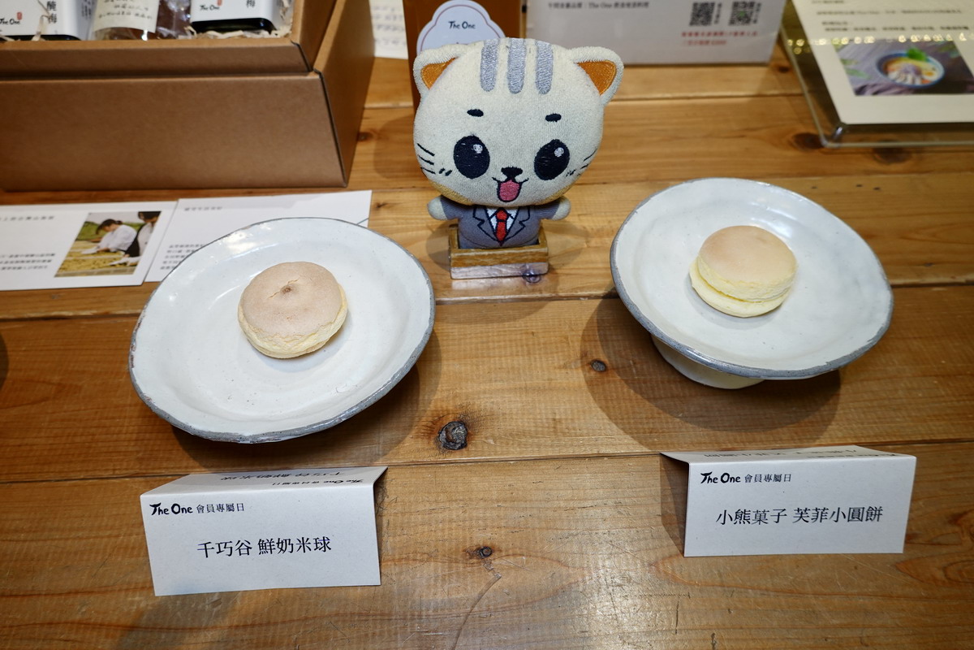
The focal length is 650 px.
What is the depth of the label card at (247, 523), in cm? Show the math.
Edge pixels: (146, 536), (375, 524)
Real size ≈ 11.0 cm
Apparent size = √((375 − 146)² + (536 − 524)²) = 229 px
Depth = focal length × real size / apparent size = 650 × 11.0 / 229 = 31.2 cm
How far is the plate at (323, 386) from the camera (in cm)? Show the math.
Edge pixels: (133, 330), (432, 330)
Real size ≈ 16.9 cm
Apparent size = 432 − 133 = 299 px
Depth = focal length × real size / apparent size = 650 × 16.9 / 299 = 36.7 cm
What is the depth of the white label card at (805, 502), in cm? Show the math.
Edge pixels: (686, 502), (910, 499)
Real size ≈ 10.9 cm
Apparent size = √((910 − 686)² + (502 − 499)²) = 224 px
Depth = focal length × real size / apparent size = 650 × 10.9 / 224 = 31.6 cm
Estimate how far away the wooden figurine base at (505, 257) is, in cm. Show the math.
Edge pixels: (448, 251), (548, 251)
Real size ≈ 6.8 cm
Apparent size = 548 − 448 = 100 px
Depth = focal length × real size / apparent size = 650 × 6.8 / 100 = 44.2 cm
